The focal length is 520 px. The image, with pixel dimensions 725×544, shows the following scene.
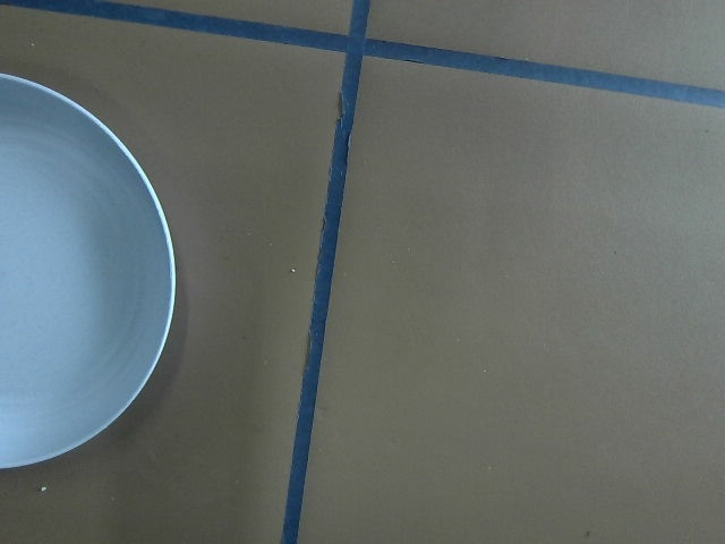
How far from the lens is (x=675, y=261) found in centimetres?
33.2

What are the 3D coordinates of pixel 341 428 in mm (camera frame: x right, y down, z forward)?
(-14, 102, 337)

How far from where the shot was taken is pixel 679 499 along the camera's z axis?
0.347m

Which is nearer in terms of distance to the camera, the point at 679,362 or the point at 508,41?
the point at 508,41

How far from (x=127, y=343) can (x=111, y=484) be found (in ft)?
0.322

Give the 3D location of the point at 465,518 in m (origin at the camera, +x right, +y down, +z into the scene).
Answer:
(0.066, 0.163, 0.344)

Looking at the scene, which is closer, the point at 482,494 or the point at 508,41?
the point at 508,41

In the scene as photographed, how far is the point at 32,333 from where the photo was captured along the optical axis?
12.62 inches

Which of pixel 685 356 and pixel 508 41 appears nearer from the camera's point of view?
pixel 508 41

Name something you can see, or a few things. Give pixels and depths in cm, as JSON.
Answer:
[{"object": "blue plate", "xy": [69, 273], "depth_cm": 31.9}]

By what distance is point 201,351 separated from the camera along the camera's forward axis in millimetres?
330

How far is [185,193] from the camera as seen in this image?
0.321 meters

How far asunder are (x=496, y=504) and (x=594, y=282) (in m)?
0.158

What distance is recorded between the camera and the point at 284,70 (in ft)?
1.033

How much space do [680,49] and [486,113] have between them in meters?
0.125

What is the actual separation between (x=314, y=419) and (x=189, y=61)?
0.766 feet

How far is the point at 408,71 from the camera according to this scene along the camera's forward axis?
0.317 m

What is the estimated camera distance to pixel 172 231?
0.323 metres
